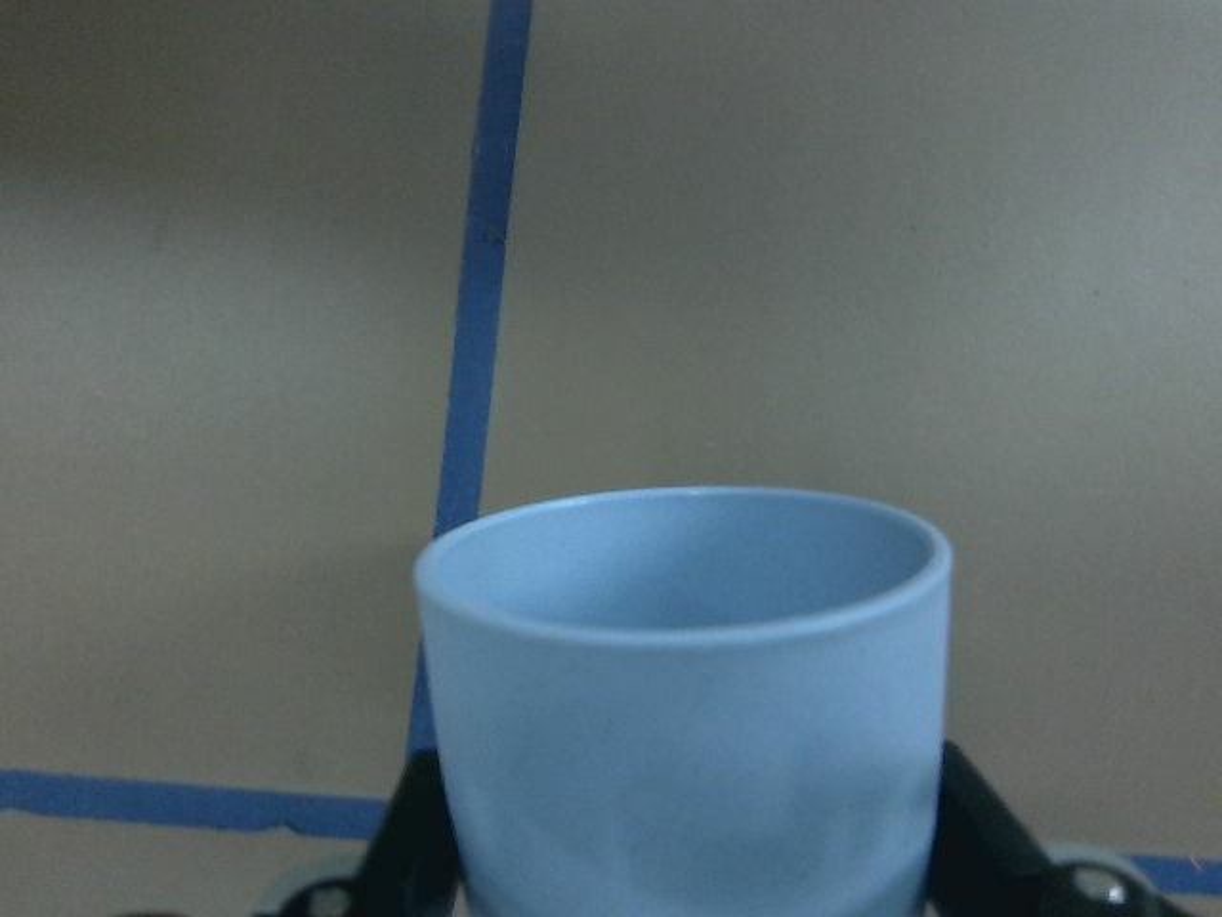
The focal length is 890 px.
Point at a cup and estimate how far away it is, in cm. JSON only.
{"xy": [690, 679], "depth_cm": 11.2}
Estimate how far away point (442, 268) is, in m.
0.207
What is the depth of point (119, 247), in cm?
19.7
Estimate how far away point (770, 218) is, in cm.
21.8
